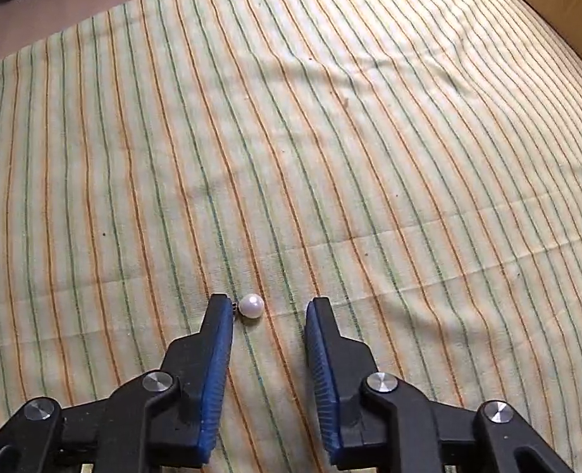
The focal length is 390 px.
Q1. Please verify whether the lens is less than 7.9 centimeters from the spot at pixel <42, 15>. Return JSON.
A1. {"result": false}

Q2. Hey, which is nearer the camera, the spot at pixel <192, 343> or the spot at pixel <143, 196>? Return JSON.
A2. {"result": "spot at pixel <192, 343>"}

Q3. Estimate the camera's range to the spot at pixel <151, 233>. [centimeters] Return JSON.
A3. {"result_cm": 13}

